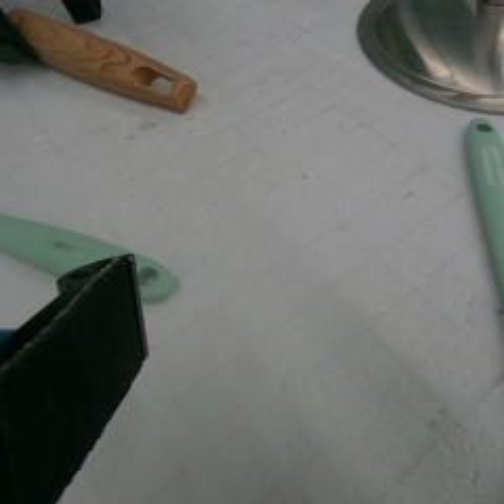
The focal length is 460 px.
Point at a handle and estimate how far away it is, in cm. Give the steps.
Location: (95, 59)
Edges: (90, 83), (106, 40)
Size in pixels = sqrt((106 - 90)**2 + (83 - 40)**2) = 46 px
Physical size ~ 2.3 cm
Distance = focal length * physical size / size in pixels = 460 * 2.3 / 46 = 23.0 cm
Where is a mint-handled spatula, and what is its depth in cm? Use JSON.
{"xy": [49, 246], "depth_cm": 16.6}
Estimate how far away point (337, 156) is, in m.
0.201
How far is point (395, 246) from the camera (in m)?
0.171
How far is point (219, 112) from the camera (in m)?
0.222
